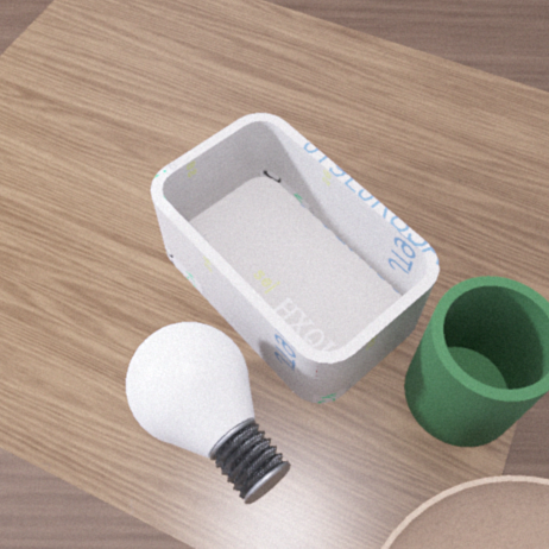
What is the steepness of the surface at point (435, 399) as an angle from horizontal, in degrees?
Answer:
about 90 deg
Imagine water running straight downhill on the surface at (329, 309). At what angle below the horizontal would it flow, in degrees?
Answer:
about 0 deg
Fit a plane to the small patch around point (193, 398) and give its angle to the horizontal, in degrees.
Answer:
about 35 deg
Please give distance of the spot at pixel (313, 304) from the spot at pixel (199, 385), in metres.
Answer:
about 0.09 metres
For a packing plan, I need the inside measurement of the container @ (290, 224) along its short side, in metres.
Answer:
about 0.07 metres
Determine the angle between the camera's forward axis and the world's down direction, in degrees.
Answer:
about 29 deg
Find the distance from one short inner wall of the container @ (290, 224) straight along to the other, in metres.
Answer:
about 0.12 metres
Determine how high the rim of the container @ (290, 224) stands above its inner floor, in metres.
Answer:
about 0.05 metres
